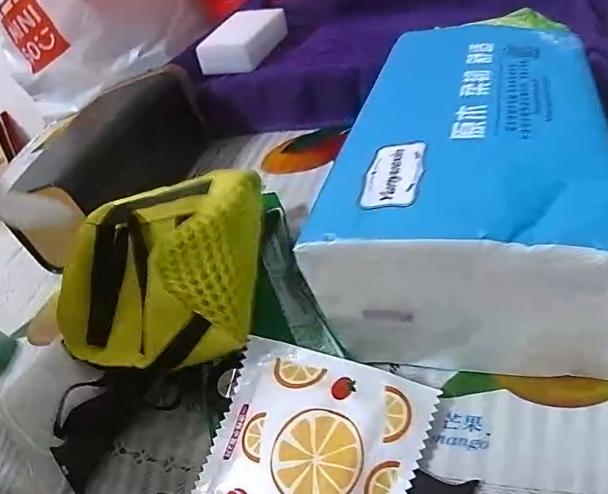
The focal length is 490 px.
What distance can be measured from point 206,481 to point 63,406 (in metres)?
0.10

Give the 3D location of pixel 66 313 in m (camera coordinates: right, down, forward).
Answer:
(-0.094, 0.021, 0.175)

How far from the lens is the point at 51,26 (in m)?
0.45

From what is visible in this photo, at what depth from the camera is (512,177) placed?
0.12 m

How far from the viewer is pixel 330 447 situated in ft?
0.42

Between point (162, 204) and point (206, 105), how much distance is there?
158 mm

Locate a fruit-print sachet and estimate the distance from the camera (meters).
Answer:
[318, 461], 0.126 meters

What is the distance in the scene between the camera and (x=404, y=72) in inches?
7.20

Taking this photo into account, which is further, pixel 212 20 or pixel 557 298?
pixel 212 20

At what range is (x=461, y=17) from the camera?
0.37 meters

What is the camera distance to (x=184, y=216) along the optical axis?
16.1 cm

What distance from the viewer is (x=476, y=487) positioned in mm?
114

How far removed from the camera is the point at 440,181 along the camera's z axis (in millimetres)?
123

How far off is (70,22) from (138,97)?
11.09 inches

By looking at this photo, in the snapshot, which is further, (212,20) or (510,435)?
(212,20)

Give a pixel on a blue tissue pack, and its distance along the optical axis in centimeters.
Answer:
(486, 184), 11.7 centimeters

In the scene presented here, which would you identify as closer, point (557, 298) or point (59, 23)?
point (557, 298)

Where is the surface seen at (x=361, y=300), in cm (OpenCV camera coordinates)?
(1.6, 1.5, 13.5)

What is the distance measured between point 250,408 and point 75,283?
8.9 centimetres
